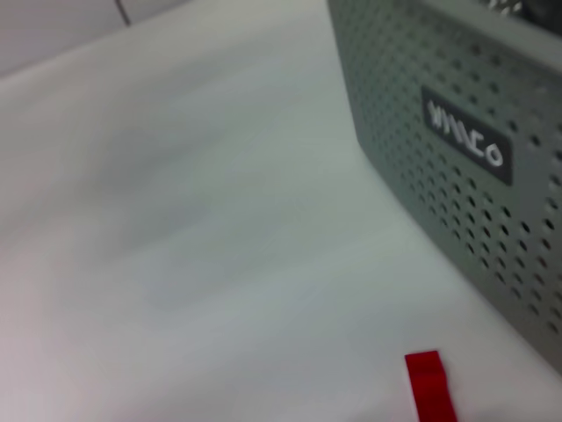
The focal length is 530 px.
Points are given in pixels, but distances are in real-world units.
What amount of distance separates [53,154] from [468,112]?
15.26 inches

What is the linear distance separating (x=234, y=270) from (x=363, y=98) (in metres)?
0.128

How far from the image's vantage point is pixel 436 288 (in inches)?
11.04

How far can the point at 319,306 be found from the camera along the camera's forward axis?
29.1 cm

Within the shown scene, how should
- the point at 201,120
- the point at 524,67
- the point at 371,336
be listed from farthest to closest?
the point at 201,120, the point at 371,336, the point at 524,67

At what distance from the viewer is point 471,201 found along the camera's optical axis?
9.07 inches

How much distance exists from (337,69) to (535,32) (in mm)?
318

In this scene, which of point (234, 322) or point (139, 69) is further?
point (139, 69)

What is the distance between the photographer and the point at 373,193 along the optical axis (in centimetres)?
34.1

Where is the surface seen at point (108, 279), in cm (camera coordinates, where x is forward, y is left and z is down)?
(34.7, 11.5, 4.2)

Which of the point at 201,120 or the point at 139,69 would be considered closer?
the point at 201,120

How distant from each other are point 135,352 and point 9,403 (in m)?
0.074

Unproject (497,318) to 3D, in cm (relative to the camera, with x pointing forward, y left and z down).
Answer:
(25.9, -10.2, 5.1)

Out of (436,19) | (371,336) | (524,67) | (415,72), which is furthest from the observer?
(371,336)

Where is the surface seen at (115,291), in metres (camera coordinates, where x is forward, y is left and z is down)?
(0.337, 0.108, 0.049)

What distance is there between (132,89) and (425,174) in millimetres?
357

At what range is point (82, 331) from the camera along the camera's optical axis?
0.321 metres

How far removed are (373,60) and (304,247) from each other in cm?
11.7

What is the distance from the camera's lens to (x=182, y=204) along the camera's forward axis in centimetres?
38.2

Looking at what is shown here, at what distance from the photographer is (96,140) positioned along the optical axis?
473mm

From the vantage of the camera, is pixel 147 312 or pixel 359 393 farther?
pixel 147 312

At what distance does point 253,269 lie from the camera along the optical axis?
322 mm

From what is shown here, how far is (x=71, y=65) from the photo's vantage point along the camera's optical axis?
23.67 inches
